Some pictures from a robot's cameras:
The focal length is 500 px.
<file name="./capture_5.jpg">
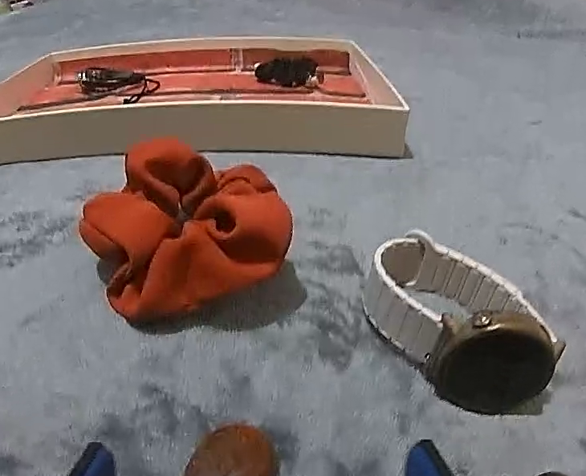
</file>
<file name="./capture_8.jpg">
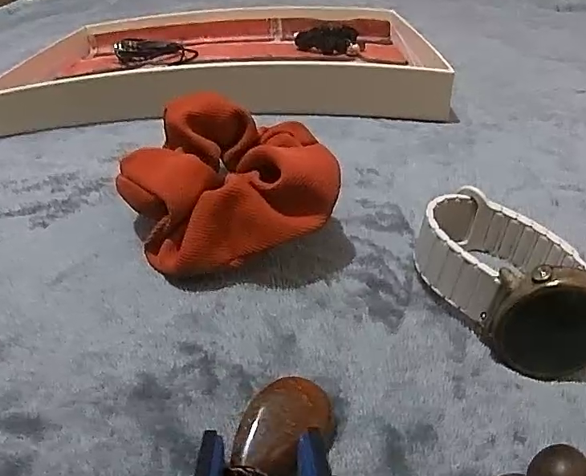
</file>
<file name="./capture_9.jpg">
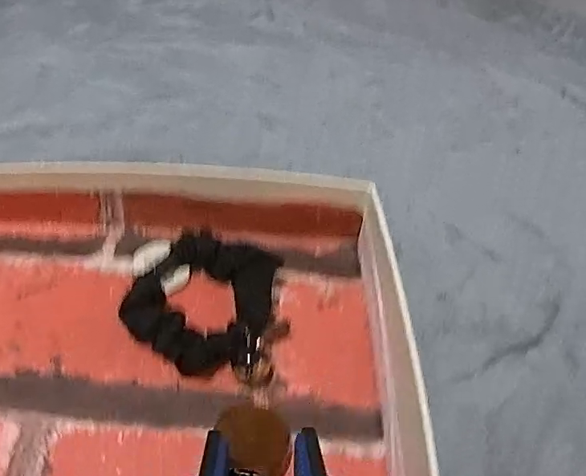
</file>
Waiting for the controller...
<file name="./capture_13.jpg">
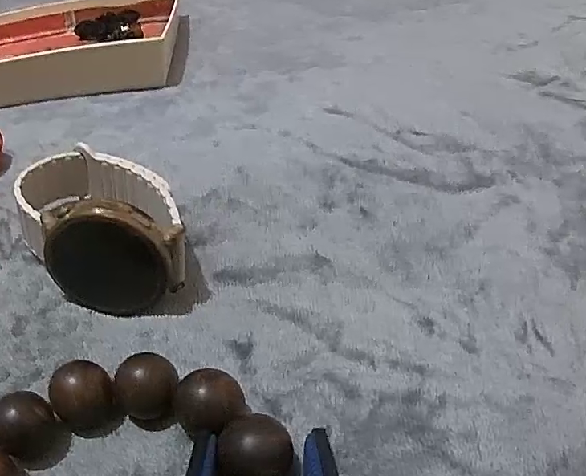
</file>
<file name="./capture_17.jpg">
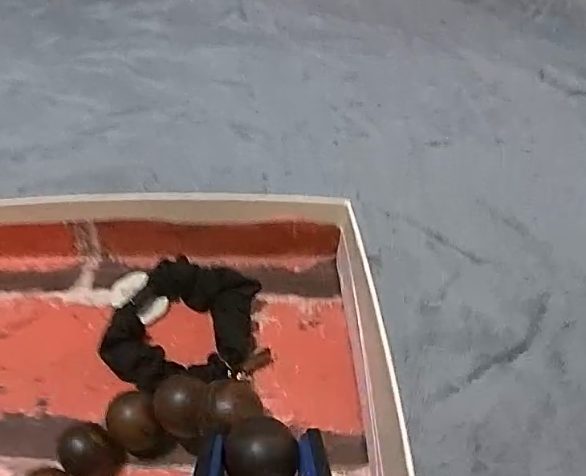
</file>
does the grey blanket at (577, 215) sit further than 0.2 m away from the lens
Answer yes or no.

yes

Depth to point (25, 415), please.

The depth is 0.159 m.

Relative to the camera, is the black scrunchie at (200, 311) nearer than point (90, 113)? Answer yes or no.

yes

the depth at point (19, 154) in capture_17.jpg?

Around 0.301 m.

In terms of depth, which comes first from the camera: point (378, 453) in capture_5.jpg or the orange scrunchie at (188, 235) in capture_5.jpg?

point (378, 453) in capture_5.jpg

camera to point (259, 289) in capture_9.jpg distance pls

Somewhere near 0.192 m.

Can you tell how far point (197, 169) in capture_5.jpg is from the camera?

Around 0.217 m.

